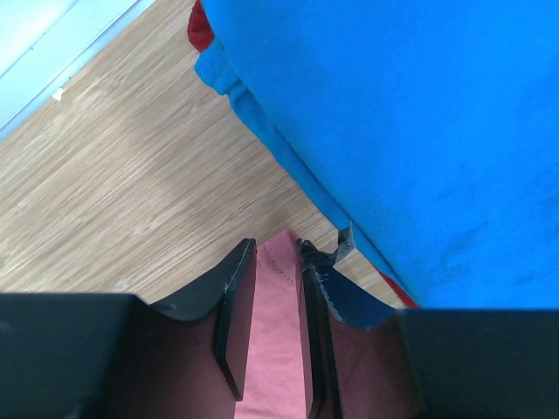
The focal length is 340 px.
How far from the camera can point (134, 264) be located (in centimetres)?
18.4

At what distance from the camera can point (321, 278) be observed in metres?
0.101

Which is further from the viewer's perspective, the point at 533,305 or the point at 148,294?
the point at 148,294

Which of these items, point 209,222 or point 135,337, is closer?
point 135,337

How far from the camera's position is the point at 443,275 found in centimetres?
11.7

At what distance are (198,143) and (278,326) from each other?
10.1cm

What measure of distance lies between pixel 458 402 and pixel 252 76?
0.315ft

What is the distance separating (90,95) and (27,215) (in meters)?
0.078

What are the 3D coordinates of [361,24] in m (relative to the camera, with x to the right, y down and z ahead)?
(0.023, -0.053, 0.098)

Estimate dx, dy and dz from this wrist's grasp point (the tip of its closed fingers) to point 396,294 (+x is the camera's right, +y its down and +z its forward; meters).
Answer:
(0.058, 0.023, 0.015)

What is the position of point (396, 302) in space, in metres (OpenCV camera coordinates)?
(0.056, 0.045, 0.165)

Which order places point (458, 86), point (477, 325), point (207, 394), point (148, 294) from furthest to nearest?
point (148, 294)
point (458, 86)
point (207, 394)
point (477, 325)

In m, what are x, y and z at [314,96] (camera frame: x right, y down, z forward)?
(0.010, -0.034, 0.104)

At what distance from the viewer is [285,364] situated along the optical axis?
0.179 metres

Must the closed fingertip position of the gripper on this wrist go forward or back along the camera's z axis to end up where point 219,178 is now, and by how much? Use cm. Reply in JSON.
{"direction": "forward", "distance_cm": 2.0}

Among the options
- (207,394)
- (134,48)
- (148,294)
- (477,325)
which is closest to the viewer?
(477,325)

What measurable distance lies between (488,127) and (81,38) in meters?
0.201

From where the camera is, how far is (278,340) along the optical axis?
177 mm

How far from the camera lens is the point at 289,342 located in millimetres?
177

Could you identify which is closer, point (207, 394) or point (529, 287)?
point (207, 394)

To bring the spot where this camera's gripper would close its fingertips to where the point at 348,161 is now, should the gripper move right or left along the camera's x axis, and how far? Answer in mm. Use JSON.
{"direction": "right", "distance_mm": 25}

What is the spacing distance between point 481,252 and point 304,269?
0.059 meters

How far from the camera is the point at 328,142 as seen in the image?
108 mm

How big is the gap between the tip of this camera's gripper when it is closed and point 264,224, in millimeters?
23

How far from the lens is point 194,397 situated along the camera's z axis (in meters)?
0.061

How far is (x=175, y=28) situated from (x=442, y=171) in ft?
0.446

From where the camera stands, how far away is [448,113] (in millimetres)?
103
